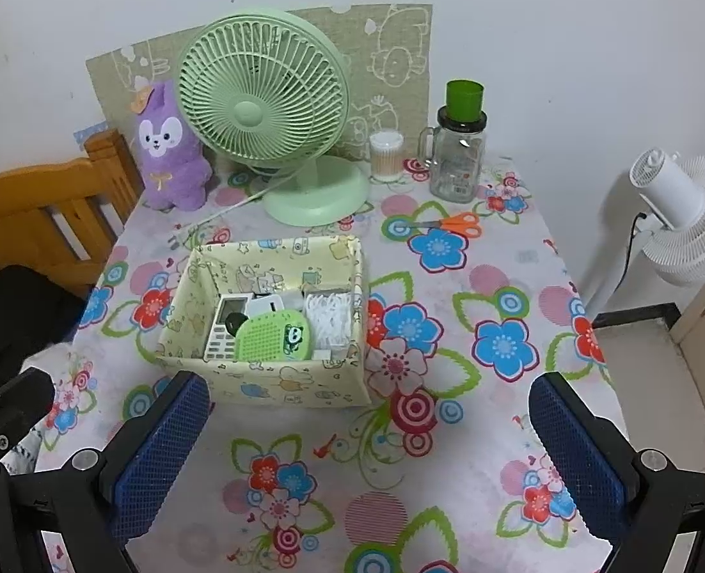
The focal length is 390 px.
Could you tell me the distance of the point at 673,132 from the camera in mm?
606

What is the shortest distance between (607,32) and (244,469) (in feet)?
2.752

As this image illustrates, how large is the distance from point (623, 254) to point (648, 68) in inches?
15.47

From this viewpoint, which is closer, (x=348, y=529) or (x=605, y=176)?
(x=348, y=529)

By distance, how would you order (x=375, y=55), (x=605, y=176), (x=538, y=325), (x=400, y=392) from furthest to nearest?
(x=605, y=176) > (x=375, y=55) > (x=538, y=325) > (x=400, y=392)

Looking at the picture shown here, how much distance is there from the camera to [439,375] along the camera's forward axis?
0.413 m

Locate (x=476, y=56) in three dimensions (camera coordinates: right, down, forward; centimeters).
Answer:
(19.9, -37.1, 53.7)

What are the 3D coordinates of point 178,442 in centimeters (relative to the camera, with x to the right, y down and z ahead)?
(-4.4, 4.0, 8.8)

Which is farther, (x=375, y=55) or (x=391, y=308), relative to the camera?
(x=375, y=55)

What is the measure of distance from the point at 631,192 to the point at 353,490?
2.840ft

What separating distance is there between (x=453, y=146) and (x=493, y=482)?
0.430m

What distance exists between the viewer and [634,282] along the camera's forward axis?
3.452 feet

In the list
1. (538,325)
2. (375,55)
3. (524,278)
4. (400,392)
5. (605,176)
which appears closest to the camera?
(400,392)

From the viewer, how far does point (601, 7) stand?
1.437 ft

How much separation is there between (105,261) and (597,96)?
44.34 inches

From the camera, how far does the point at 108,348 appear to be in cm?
46.0

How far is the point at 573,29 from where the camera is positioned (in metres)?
0.477

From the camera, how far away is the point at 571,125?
62.3cm

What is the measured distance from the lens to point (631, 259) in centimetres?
67.9

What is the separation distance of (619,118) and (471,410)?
0.651 m

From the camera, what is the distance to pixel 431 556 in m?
0.292

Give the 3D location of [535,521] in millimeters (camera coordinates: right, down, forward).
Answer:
(171, 228, 299)
